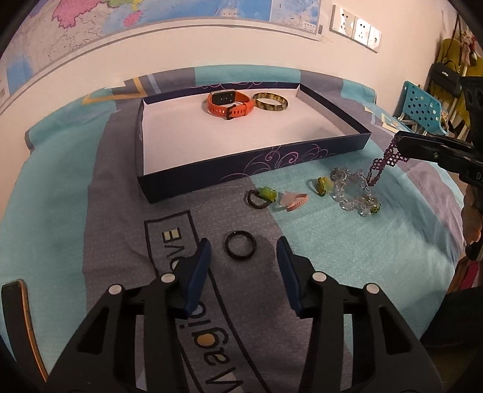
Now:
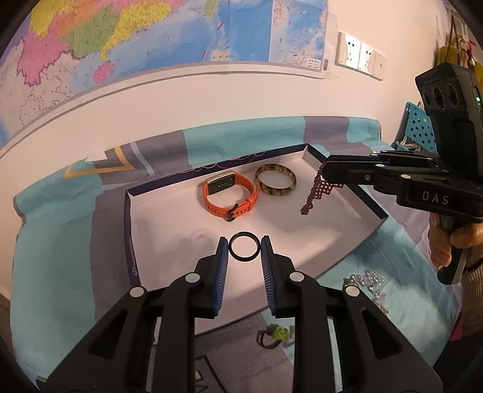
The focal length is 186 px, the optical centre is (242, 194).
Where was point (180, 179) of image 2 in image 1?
[188, 93]
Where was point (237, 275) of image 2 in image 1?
[230, 149]
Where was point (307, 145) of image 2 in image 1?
[299, 84]
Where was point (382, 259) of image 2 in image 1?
[369, 167]
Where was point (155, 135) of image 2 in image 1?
[170, 70]
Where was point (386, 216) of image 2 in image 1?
[369, 133]
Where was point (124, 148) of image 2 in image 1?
[142, 78]
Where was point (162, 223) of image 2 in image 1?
[169, 121]
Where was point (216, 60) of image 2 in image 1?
[226, 16]
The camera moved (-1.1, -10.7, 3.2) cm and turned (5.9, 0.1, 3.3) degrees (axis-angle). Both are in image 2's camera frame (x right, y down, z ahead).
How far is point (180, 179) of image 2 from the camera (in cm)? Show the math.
Match in image 1: (188, 93)
Lens distortion: too large to triangulate
Estimated depth ≈ 23.5 cm
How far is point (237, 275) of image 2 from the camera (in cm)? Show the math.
Match in image 1: (230, 149)
Lens distortion: too large to triangulate
Estimated depth ≈ 17.0 cm
